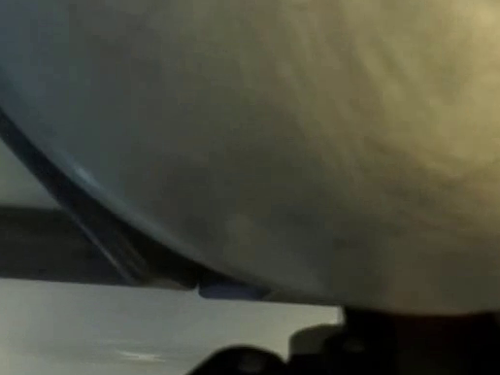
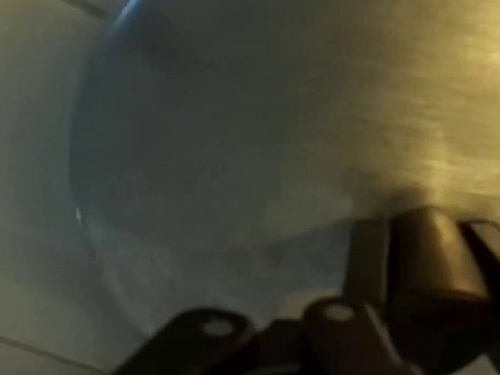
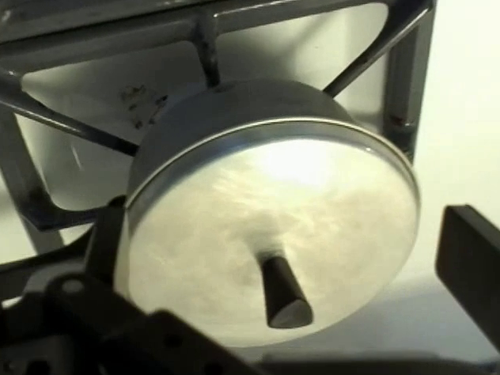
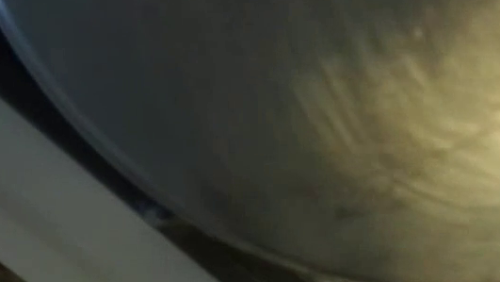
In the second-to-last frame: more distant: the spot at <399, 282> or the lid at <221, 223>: the spot at <399, 282>
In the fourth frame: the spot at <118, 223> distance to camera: 22 cm
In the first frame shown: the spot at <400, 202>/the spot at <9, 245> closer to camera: the spot at <400, 202>
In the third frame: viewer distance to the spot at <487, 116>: 41 cm
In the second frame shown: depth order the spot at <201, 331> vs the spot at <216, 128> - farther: the spot at <216, 128>
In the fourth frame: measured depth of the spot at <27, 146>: 21 cm
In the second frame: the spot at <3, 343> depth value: 24 cm
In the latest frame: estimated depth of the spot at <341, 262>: 12 cm
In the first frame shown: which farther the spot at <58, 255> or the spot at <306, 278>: the spot at <58, 255>
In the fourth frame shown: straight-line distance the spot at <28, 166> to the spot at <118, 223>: 3 cm
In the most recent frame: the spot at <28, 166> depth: 21 cm
